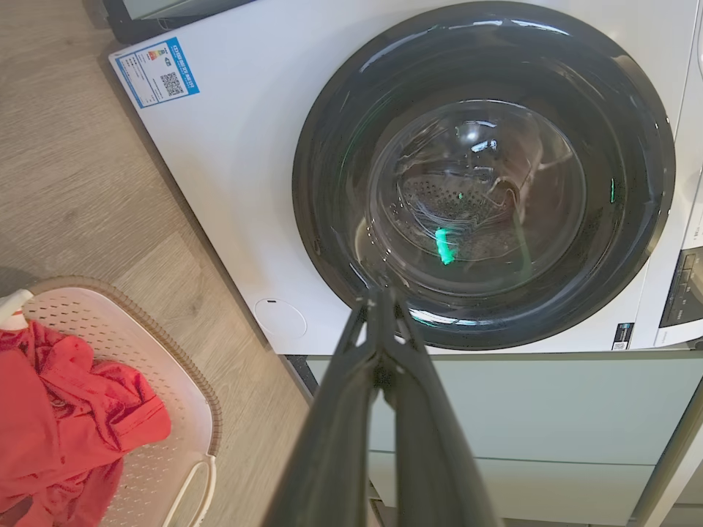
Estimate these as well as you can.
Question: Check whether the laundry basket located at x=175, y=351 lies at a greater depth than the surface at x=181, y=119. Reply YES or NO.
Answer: NO

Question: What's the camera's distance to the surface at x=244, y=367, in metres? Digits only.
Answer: 0.767

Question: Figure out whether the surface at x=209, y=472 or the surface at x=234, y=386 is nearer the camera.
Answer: surface at x=209, y=472

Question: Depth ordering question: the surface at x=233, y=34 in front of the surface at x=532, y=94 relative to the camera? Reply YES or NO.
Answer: NO

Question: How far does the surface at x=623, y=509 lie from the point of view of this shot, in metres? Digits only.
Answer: 0.940

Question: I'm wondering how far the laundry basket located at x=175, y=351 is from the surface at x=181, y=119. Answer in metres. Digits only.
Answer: 0.324

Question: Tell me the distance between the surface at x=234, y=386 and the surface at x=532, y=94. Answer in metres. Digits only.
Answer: 0.706

